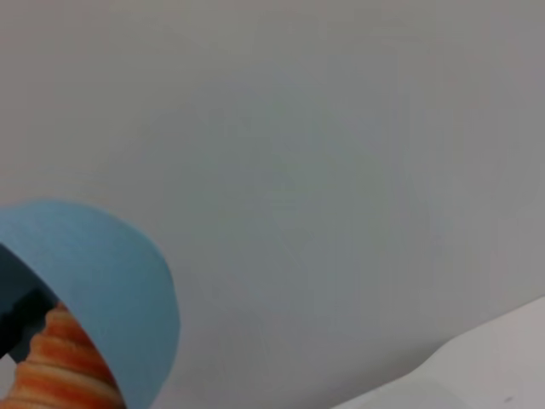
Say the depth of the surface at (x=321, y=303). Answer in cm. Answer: 49.6 cm
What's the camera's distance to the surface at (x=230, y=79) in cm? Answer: 42.7 cm
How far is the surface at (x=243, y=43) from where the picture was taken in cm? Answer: 41.3 cm
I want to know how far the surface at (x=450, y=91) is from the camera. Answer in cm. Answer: 39.8 cm
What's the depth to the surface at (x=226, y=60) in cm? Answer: 42.1 cm
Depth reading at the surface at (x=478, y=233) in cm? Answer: 43.9 cm
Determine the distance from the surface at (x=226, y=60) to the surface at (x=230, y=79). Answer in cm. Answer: 1.6 cm
